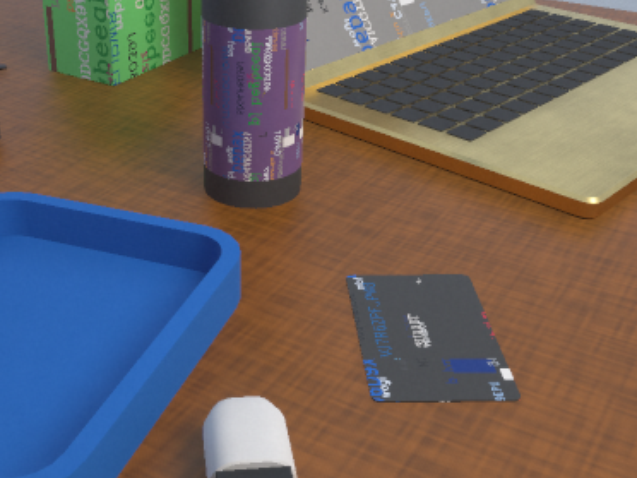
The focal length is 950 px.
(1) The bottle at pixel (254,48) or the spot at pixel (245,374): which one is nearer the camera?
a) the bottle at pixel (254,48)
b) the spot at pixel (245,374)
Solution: b
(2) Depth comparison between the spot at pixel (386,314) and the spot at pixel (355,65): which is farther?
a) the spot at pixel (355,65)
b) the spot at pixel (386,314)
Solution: a
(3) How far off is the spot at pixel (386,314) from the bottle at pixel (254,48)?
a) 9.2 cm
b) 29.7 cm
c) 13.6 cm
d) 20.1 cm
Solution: c
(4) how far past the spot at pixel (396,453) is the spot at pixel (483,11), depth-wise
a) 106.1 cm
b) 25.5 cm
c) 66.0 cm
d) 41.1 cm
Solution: d
